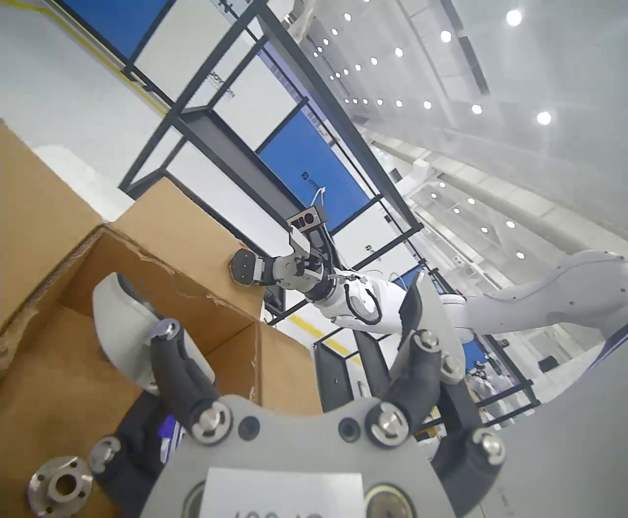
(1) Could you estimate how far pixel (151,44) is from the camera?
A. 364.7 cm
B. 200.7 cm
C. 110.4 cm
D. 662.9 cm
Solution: B
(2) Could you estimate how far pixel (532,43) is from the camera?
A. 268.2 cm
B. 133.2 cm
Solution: A
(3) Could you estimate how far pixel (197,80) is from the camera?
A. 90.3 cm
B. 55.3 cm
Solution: B
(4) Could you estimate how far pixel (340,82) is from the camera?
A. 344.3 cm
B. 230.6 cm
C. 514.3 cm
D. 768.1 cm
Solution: C
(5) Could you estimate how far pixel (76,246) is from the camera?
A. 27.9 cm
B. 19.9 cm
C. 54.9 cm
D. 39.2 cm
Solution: B
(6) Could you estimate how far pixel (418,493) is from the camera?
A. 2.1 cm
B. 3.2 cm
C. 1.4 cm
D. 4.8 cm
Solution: D
